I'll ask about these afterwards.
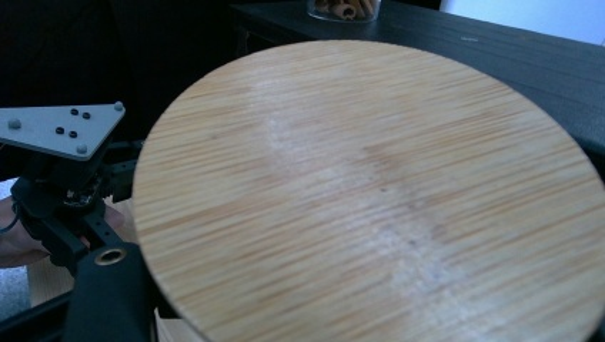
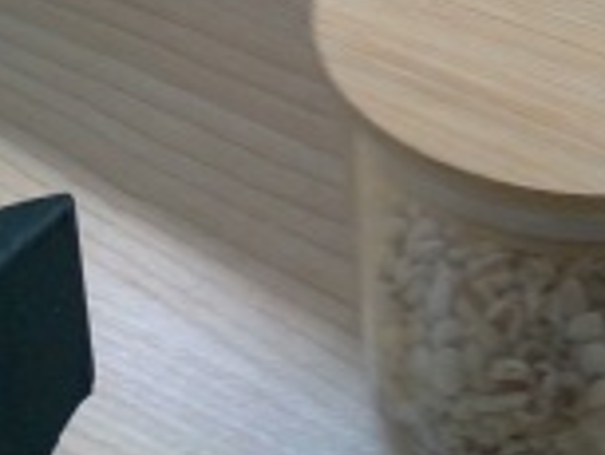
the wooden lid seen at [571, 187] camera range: 0.09 m
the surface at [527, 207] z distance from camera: 0.09 m
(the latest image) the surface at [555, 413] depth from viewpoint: 0.13 m
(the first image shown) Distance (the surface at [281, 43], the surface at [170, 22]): 1.06 m
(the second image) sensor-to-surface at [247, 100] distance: 0.23 m
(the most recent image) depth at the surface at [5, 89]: 0.24 m
